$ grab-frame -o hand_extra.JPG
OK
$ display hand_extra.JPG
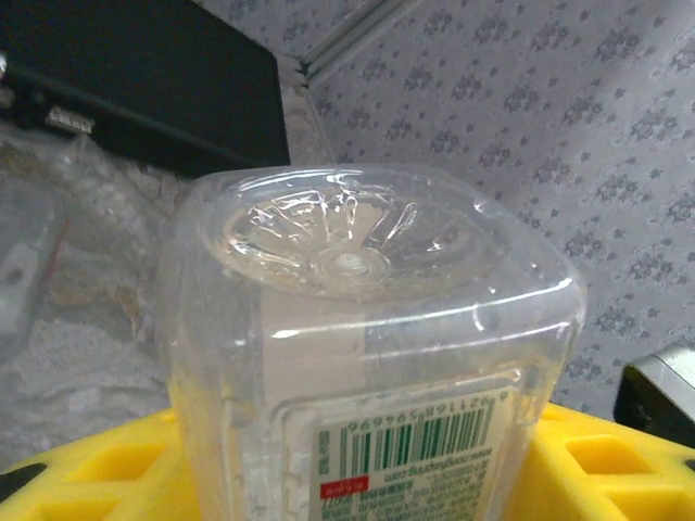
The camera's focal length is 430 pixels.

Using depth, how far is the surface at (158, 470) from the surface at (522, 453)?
5.9 cm
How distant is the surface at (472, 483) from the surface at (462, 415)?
1.5 cm
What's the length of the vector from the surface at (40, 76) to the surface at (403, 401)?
39.6 cm
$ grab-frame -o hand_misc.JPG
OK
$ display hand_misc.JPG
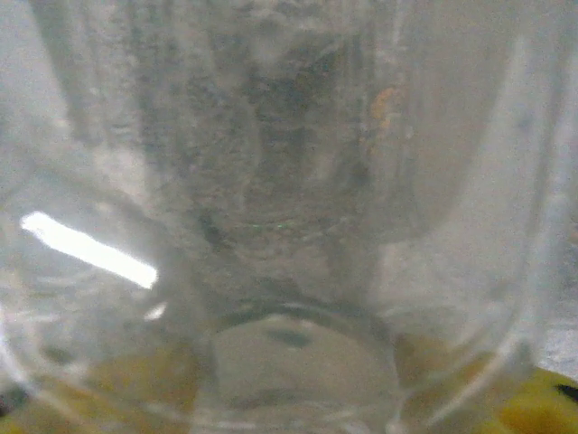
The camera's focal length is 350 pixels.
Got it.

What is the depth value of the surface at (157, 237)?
8.1 cm
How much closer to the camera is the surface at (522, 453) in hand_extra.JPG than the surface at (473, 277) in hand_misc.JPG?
2.3 cm
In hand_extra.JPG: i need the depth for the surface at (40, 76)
32.2 cm
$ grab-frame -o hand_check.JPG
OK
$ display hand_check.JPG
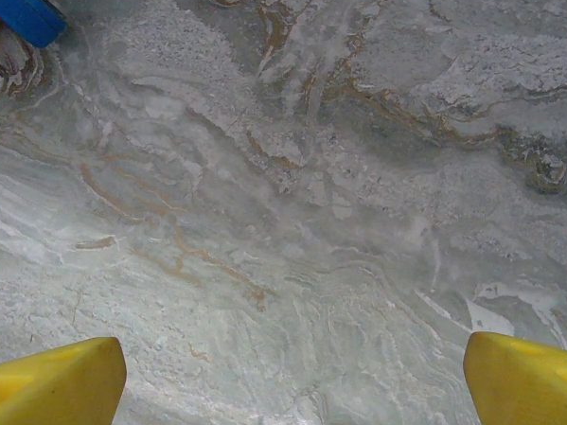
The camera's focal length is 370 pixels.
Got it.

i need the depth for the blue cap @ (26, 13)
20.1 cm
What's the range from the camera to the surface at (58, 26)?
21.3 cm
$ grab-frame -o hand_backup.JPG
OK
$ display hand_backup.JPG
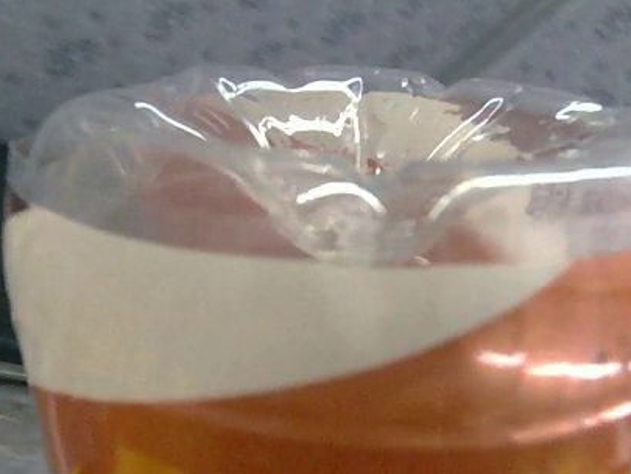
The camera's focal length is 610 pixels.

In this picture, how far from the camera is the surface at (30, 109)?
55.3 cm
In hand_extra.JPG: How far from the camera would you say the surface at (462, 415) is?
6.0 cm
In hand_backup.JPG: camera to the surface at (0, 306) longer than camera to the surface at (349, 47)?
No
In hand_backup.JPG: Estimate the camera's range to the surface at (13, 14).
46.6 cm
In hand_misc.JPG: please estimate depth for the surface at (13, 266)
7.8 cm
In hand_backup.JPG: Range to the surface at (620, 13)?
67.4 cm
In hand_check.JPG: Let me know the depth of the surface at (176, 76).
23.1 cm
